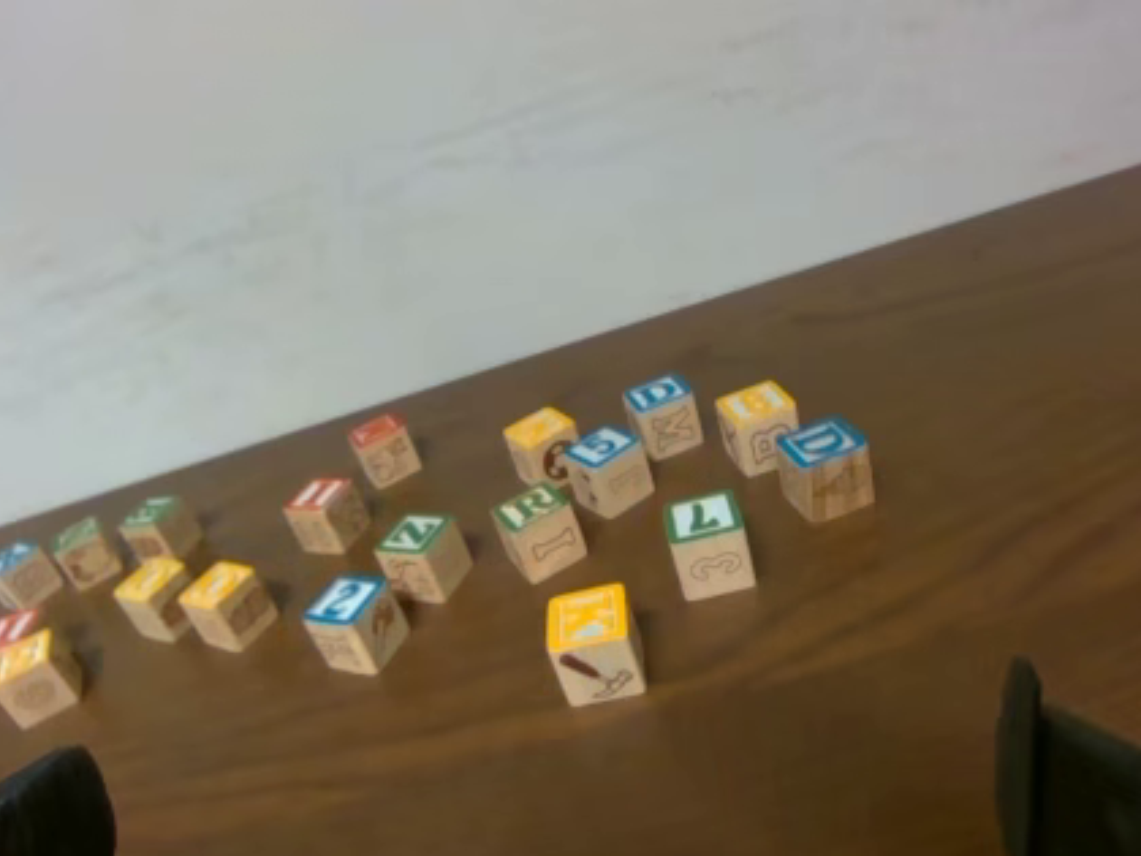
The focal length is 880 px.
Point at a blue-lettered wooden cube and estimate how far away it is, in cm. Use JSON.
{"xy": [824, 449], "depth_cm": 37.1}
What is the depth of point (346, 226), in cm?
57.2
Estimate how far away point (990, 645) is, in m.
0.30
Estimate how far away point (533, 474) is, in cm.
46.1
